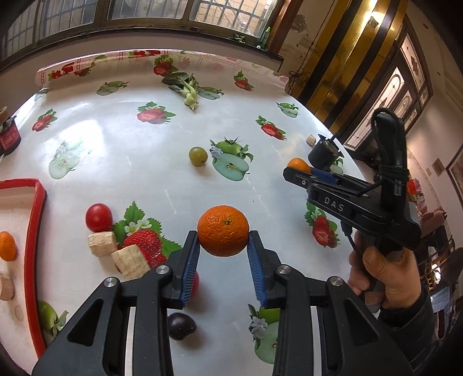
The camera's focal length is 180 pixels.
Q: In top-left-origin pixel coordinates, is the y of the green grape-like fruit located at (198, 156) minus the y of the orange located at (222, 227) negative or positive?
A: Negative.
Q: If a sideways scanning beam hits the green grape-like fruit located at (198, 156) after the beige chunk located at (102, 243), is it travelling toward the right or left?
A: Right.
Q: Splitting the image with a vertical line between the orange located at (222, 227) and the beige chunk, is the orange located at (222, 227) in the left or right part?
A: Right.
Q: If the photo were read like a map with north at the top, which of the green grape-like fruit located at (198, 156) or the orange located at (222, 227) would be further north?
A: The green grape-like fruit.
